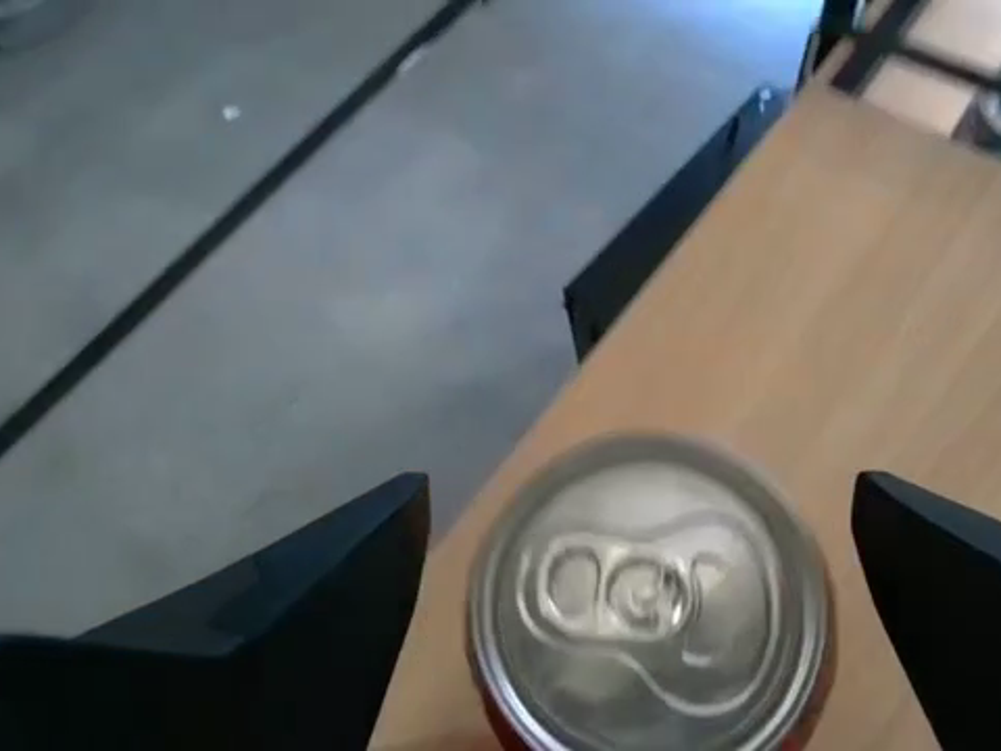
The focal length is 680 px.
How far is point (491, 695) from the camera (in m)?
0.099
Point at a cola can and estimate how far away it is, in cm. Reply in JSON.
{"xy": [651, 601], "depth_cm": 10.1}
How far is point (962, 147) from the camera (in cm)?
28.2
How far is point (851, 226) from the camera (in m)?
0.271
